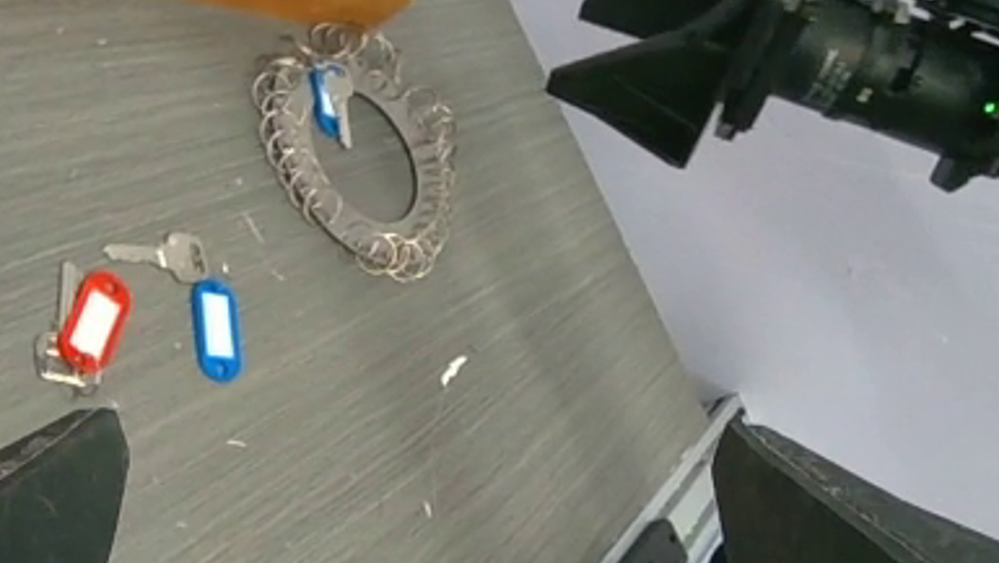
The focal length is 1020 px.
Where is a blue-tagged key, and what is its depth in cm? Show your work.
Pixel: (219, 351)
Edges: (212, 278), (223, 381)
Span in the image = √((223 - 212)² + (381 - 278)²) = 104 px
True span ≈ 4.9 cm
Distance from the camera = focal length × true span / span in the image = 1020 × 4.9 / 104 = 48.1 cm
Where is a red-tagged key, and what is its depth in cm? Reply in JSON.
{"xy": [86, 341], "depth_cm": 40.9}
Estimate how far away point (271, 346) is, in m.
0.489
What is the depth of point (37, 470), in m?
0.117
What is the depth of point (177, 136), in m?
0.490
